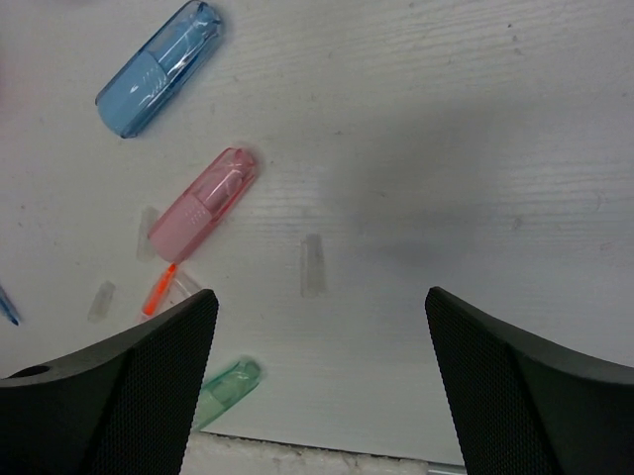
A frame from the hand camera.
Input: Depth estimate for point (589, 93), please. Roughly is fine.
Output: about 16 cm
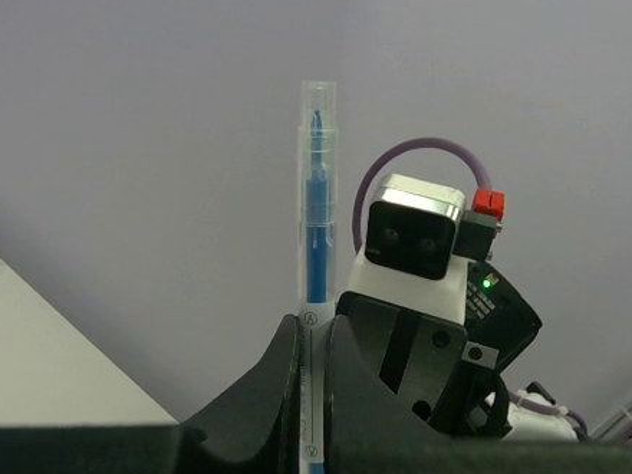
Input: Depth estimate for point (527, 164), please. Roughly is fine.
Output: about 69 cm
